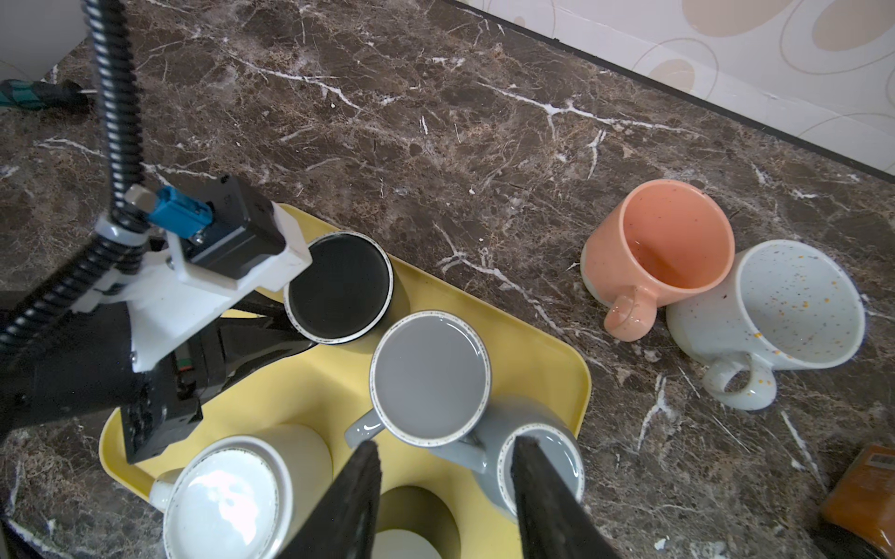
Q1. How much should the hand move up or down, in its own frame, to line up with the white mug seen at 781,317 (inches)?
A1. The up/down move of the end effector in its own frame that lines it up with the white mug seen at 781,317 is 2.7 inches down.

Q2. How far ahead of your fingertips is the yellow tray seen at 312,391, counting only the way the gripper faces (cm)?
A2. I'd say 15.9 centimeters.

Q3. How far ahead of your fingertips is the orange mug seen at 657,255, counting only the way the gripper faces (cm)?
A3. I'd say 22.7 centimeters.

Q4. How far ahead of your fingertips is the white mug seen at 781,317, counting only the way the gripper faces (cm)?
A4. I'd say 16.7 centimeters.

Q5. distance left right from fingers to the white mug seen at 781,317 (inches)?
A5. Estimate: 11.8 inches to the right.

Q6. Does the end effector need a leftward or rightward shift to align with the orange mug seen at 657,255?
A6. Confirmed: right.

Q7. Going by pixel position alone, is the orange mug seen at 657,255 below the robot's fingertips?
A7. No.

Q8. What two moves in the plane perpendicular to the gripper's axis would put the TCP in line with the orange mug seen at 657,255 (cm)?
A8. To center the orange mug seen at 657,255 on the tool axis, the gripper moves 21.6 centimeters to the right and 3.6 centimeters down.

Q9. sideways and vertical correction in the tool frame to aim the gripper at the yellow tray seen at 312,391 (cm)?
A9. Move 12.5 centimeters to the left and 13.7 centimeters down.

